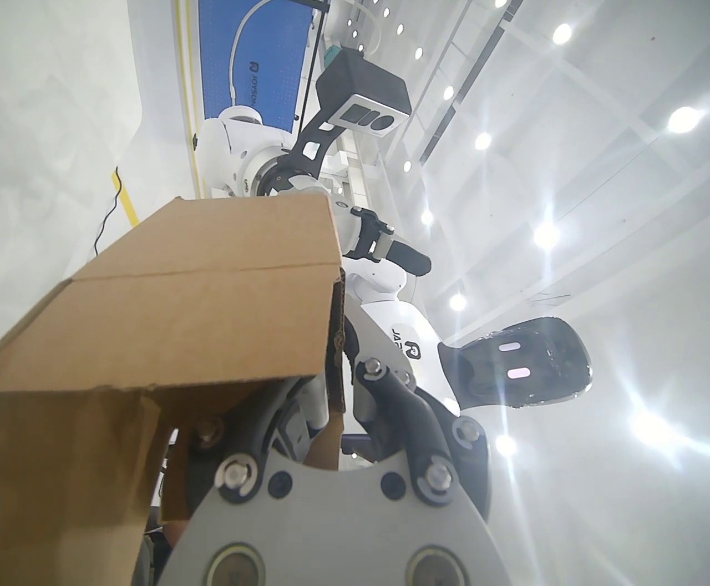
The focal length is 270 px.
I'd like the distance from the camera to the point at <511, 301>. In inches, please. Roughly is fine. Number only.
152
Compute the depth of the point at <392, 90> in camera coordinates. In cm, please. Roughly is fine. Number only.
18
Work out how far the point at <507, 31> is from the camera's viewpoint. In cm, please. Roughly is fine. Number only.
357
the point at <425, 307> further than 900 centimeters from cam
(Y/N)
N
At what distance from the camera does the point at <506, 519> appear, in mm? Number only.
3382
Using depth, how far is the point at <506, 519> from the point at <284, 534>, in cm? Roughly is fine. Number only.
503
